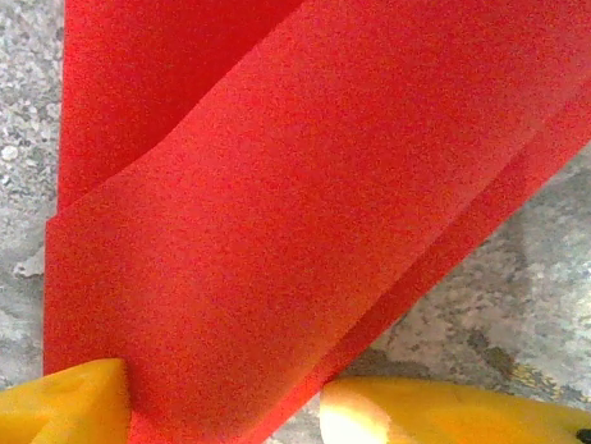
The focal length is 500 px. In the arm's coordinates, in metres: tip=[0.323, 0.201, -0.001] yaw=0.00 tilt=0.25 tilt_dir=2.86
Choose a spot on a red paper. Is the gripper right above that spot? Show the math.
Red paper: at (287, 151)
Spot straight below the gripper: (245, 380)
Gap right in the image: about 0.008 m
Gap up in the image: about 0.047 m
Image right, in the arm's axes = (cos(yaw), sin(yaw)) = (cos(0.00), sin(0.00)) = (1.000, 0.000)
Image up, in the arm's axes = (-sin(yaw), cos(yaw)) = (0.000, 1.000)
Move = gap right * image right + gap up * image up = 0.008 * (1.000, 0.000) + 0.047 * (0.000, 1.000) = (0.008, 0.047) m
Goal = tip + move = (0.323, 0.201) + (0.008, 0.047) = (0.331, 0.248) m
Distance to move = sqrt(0.008^2 + 0.047^2) = 0.048 m
Lined up (within 0.02 m)? 0.048 >= 0.02, so no
